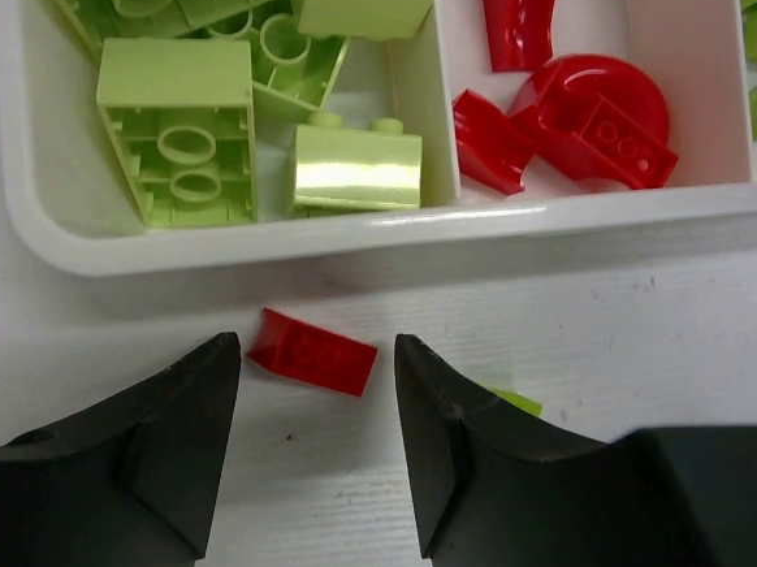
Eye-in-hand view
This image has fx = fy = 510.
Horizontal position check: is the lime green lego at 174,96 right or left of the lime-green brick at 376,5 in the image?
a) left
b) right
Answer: a)
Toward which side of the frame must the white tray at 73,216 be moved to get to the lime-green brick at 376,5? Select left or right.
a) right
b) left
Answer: a)
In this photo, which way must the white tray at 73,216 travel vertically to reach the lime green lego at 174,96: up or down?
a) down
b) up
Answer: b)
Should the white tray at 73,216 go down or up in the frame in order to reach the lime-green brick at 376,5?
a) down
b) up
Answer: b)
